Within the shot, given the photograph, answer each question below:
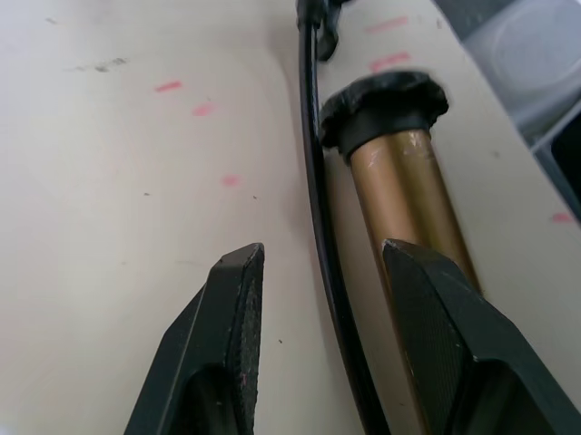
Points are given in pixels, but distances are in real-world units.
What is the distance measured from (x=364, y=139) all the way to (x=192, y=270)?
7.8cm

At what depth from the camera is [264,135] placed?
15.2 cm

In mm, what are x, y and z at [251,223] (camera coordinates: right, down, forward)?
(-15, 3, 138)

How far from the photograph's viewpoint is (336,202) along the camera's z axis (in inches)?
5.65

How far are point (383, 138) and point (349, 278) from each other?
52 mm

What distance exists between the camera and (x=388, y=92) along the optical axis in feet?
0.407

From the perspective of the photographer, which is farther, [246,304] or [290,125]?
[290,125]

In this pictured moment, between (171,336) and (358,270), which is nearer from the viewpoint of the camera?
(171,336)

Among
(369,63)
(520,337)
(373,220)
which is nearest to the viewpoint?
(520,337)

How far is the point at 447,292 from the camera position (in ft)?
0.226

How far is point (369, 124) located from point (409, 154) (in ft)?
0.058

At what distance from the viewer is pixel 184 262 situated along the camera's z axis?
0.133 metres

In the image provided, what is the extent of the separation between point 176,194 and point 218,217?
0.019 meters

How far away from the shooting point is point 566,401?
0.052 meters

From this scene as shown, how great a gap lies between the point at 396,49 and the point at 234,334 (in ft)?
0.526

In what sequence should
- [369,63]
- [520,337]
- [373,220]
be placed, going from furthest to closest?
[369,63] > [373,220] > [520,337]

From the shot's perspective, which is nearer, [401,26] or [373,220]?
[373,220]

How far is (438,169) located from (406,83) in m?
0.032

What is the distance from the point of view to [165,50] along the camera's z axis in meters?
0.167

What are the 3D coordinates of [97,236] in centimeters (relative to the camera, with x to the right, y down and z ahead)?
(-7.3, 0.8, 13.4)

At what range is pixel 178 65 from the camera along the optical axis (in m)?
0.165

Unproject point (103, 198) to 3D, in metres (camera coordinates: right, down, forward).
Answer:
(-0.074, -0.006, 0.140)

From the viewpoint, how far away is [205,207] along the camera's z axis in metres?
0.140
